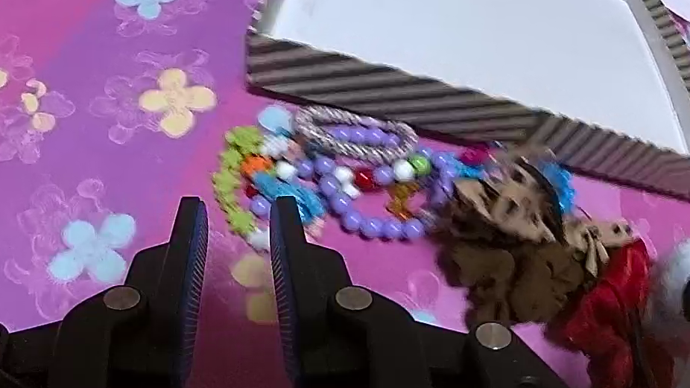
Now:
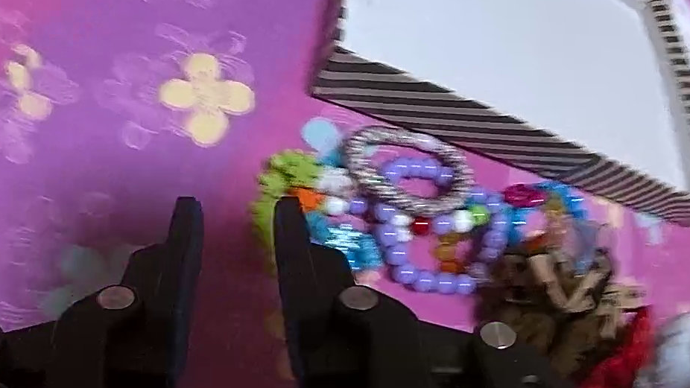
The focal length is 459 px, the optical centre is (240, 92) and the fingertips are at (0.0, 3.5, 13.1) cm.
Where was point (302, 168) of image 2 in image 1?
[247, 138]
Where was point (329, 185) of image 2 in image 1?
[274, 150]
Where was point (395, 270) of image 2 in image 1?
[343, 219]
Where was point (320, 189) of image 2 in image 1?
[266, 155]
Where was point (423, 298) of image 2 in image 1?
[378, 248]
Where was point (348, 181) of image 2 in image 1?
[290, 146]
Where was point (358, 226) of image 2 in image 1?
[307, 186]
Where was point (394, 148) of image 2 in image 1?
[342, 123]
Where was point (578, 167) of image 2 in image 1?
[546, 129]
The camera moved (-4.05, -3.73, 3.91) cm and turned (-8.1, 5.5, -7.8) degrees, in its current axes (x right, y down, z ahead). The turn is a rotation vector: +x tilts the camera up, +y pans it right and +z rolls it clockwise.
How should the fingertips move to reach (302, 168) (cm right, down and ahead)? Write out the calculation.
In image 1: (247, 138)
Lens distortion: small
With the camera's turn undone = (247, 138) rotated by (8.1, -5.5, 7.8) degrees = (201, 71)
Parallax in x = 201 − 302 = -101 px
Pixels from centre = 201 − 240 = -39 px
Depth = (focal length × move right − pixels from centre × move ahead) ÷ parallax = (459 × (-4.05) − (-39) × 3.91) ÷ (-101) = (-1858.95 − (-152.49)) ÷ (-101) = -1706.46 ÷ (-101) = 16.9 cm
Right of the camera = (x − centre x) × depth ÷ focal length = (302 − 240) × 16.9 ÷ 459 = 2.3 cm
Down from the camera = (y − centre y) × depth ÷ focal length = (168 − 92) × 16.9 ÷ 459 = 2.8 cm
Offset = (right, down, depth) − fingertips = (2.3, 2.8, 16.9) − (0.0, 3.5, 13.1) = (2.3, -0.7, 3.8) cm
Between the fingers? no
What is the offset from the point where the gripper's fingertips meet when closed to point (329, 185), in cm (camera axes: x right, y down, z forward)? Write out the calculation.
In image 1: (274, 150)
Lens distortion: small
With the camera's turn undone = (274, 150) rotated by (8.1, -5.5, 7.8) degrees = (226, 86)
Parallax in x = 226 − 329 = -103 px
Pixels from centre = 226 − 240 = -14 px
Depth = (focal length × move right − pixels from centre × move ahead) ÷ parallax = (459 × (-4.05) − (-14) × 3.91) ÷ (-103) = (-1858.95 − (-54.74)) ÷ (-103) = -1804.21 ÷ (-103) = 17.5 cm
Right of the camera = (x − centre x) × depth ÷ focal length = (329 − 240) × 17.5 ÷ 459 = 3.4 cm
Down from the camera = (y − centre y) × depth ÷ focal length = (185 − 92) × 17.5 ÷ 459 = 3.5 cm
Offset = (right, down, depth) − fingertips = (3.4, 3.5, 17.5) − (0.0, 3.5, 13.1) = (3.4, 0.0, 4.4) cm
Between the fingers? no
